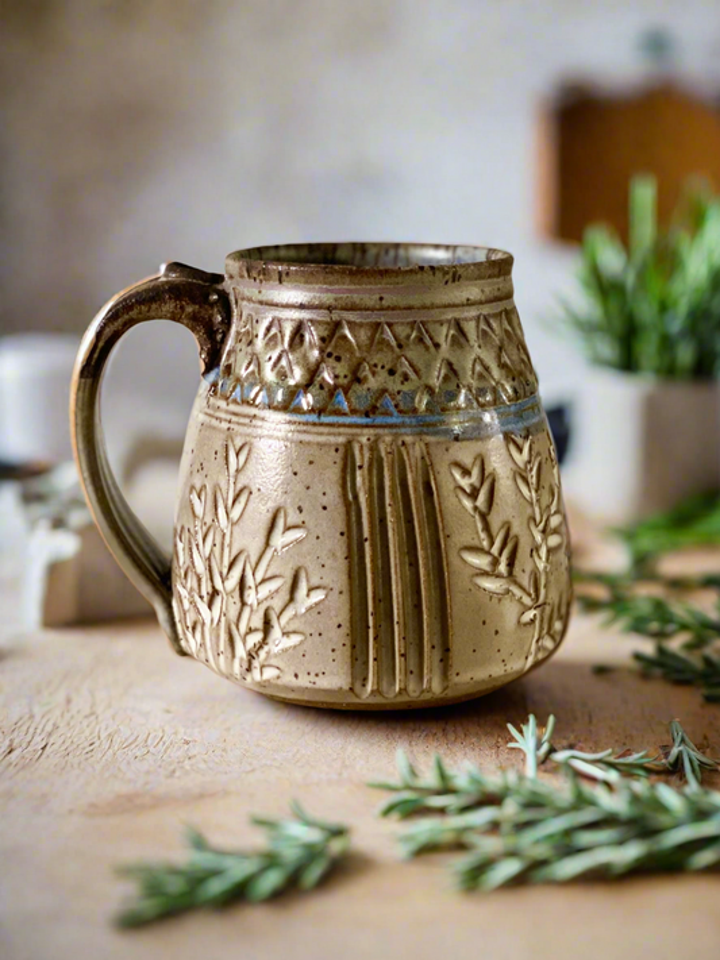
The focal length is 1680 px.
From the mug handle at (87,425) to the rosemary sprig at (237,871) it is 0.130 m.
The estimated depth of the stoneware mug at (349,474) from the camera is 0.399 m.
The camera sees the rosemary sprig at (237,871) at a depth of 0.355 m.
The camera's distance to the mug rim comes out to 0.460 m.
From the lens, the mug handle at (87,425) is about 0.430 m away.
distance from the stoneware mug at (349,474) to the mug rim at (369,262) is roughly 0.084 m
